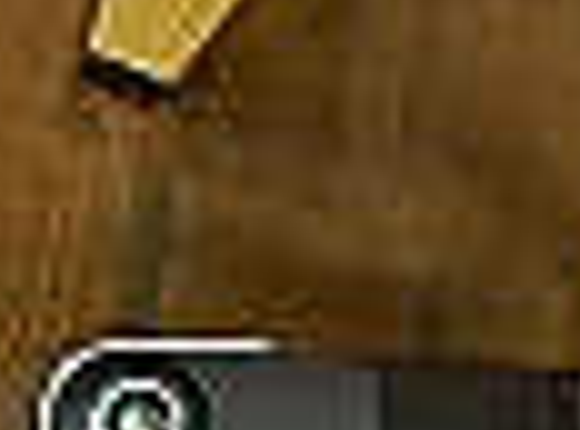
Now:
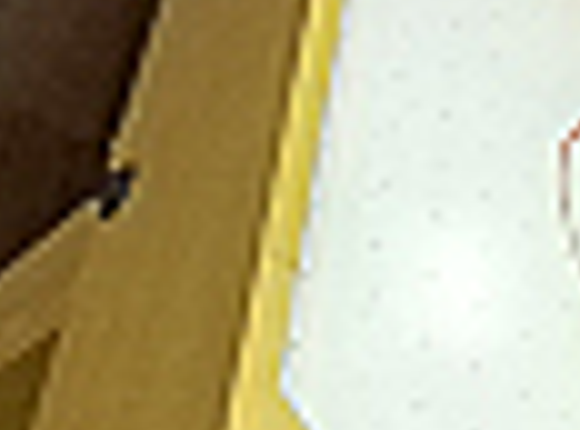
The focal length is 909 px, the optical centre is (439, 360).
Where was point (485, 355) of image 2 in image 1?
out of view
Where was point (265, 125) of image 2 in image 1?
out of view
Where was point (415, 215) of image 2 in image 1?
out of view
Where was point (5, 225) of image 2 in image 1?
out of view
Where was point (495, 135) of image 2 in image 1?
out of view
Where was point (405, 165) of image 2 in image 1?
out of view
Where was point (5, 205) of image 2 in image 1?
out of view
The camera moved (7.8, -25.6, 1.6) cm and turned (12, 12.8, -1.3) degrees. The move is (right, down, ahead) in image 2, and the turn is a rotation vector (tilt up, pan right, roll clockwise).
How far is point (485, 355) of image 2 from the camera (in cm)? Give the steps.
Match in image 1: out of view, so can't triangulate
Depth by eye ≈ 33.8 cm
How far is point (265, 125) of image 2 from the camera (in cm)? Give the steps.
Match in image 1: out of view, so can't triangulate
Depth by eye ≈ 28.9 cm
